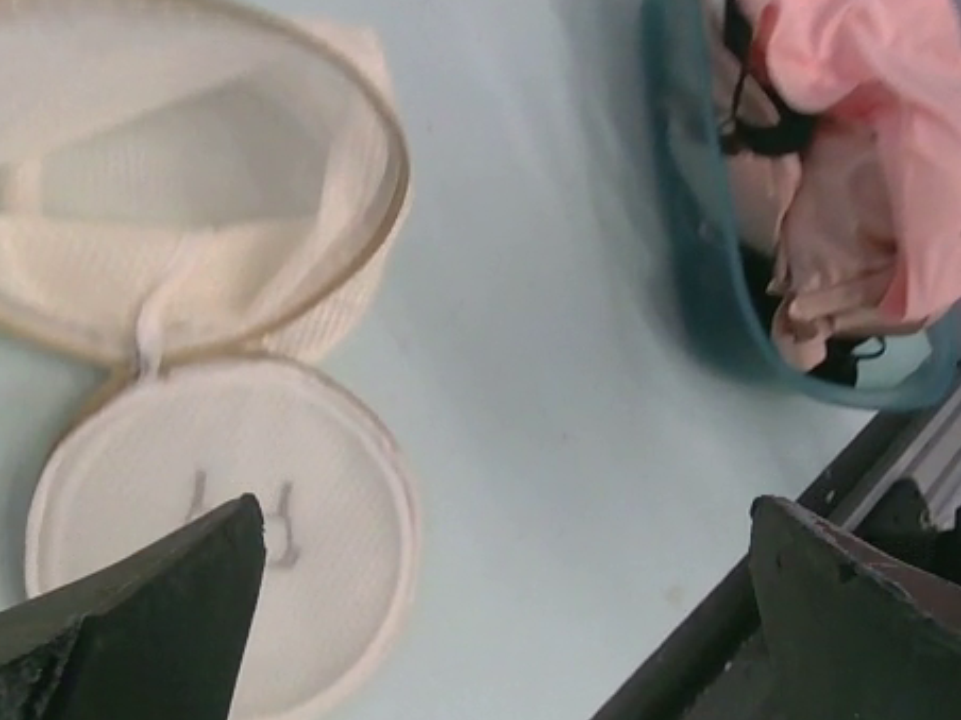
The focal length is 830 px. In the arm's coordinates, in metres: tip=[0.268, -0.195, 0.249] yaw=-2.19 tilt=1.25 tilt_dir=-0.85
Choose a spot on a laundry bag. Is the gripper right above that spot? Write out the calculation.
Laundry bag: at (830, 143)
Spot straight below the gripper: (182, 605)
Gap right in the picture ≈ 0.316 m
Gap up in the picture ≈ 0.274 m
Picture right, in the arm's axes = (cos(yaw), sin(yaw)) = (cos(-2.19), sin(-2.19)) = (-0.580, -0.814)
Picture up, in the arm's axes = (-sin(yaw), cos(yaw)) = (0.814, -0.580)
Move = gap right · picture right + gap up · picture up = 0.316 · (-0.580, -0.814) + 0.274 · (0.814, -0.580) = (0.040, -0.416) m
Goal = tip + move = (0.268, -0.195) + (0.040, -0.416) = (0.308, -0.611) m
Length of the move = √(0.040² + (-0.416)²) = 0.418 m
Lined up (within 0.02 m)? 0.418 ≥ 0.02, so no
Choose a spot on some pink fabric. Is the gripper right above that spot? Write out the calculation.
Pink fabric: at (919, 143)
Spot straight below the gripper: (182, 605)
Gap right in the picture ≈ 0.346 m
Gap up in the picture ≈ 0.265 m
Picture right, in the arm's axes = (cos(yaw), sin(yaw)) = (cos(-2.19), sin(-2.19)) = (-0.580, -0.814)
Picture up, in the arm's axes = (-sin(yaw), cos(yaw)) = (0.814, -0.580)
Move = gap right · picture right + gap up · picture up = 0.346 · (-0.580, -0.814) + 0.265 · (0.814, -0.580) = (0.015, -0.435) m
Goal = tip + move = (0.268, -0.195) + (0.015, -0.435) = (0.283, -0.630) m
Length of the move = √(0.015² + (-0.435)²) = 0.435 m
Lined up (within 0.02 m)? 0.435 ≥ 0.02, so no
